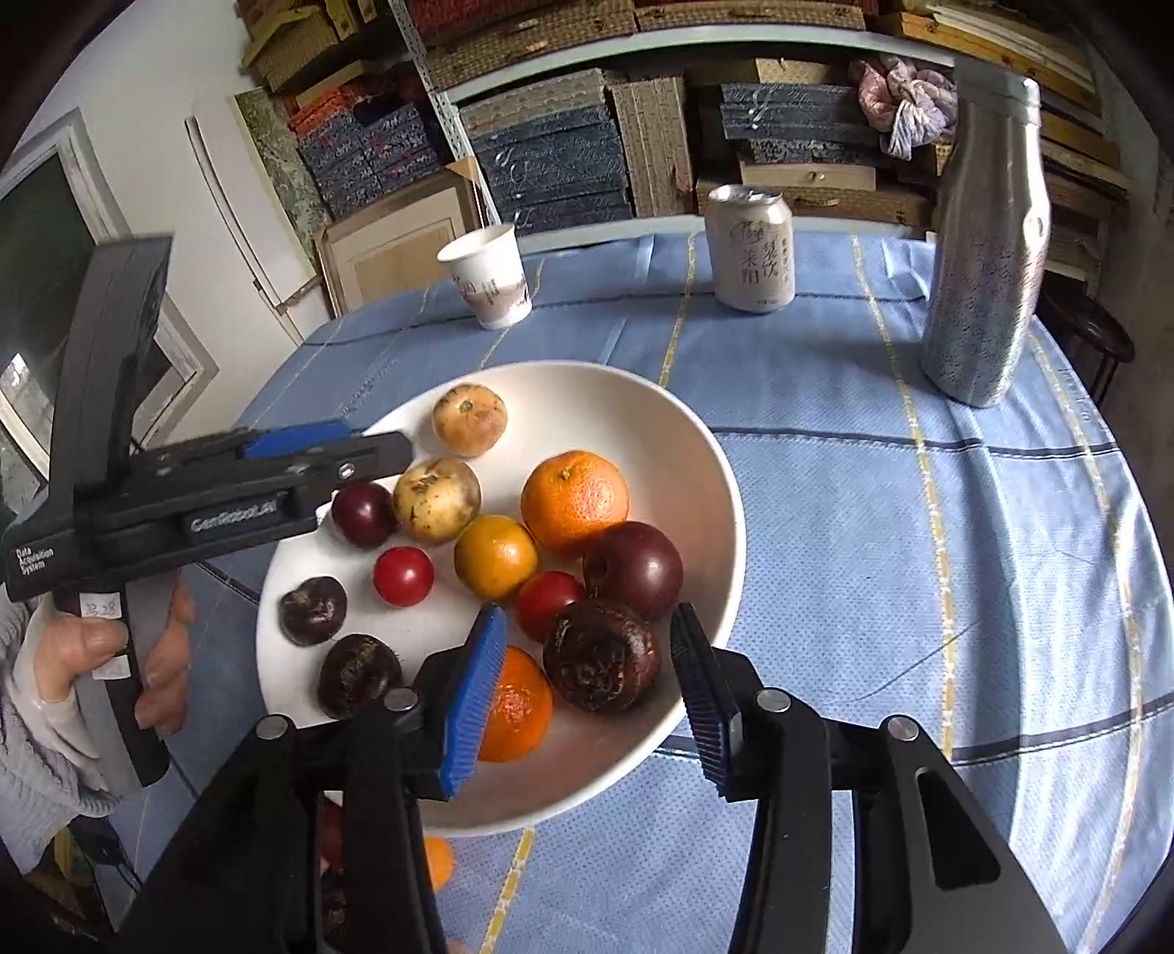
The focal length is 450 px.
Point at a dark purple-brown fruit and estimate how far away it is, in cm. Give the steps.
Location: (600, 655)
Endpoints: (551, 634), (653, 682)
Span in pixels = √((653 − 551)² + (682 − 634)²) = 113 px
Real span ≈ 3.7 cm
Depth = focal length × real span / span in pixels = 450 × 3.7 / 113 = 14.7 cm
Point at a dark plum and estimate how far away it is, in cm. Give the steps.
Location: (633, 569)
Endpoints: (586, 546), (681, 587)
Span in pixels = √((681 − 586)² + (587 − 546)²) = 103 px
Real span ≈ 3.8 cm
Depth = focal length × real span / span in pixels = 450 × 3.8 / 103 = 16.6 cm
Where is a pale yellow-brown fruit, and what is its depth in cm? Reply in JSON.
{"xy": [437, 500], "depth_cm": 20.9}
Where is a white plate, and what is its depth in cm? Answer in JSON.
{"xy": [617, 397], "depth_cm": 24.0}
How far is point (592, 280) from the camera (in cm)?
39.6
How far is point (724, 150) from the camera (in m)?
0.91
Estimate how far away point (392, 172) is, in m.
1.04
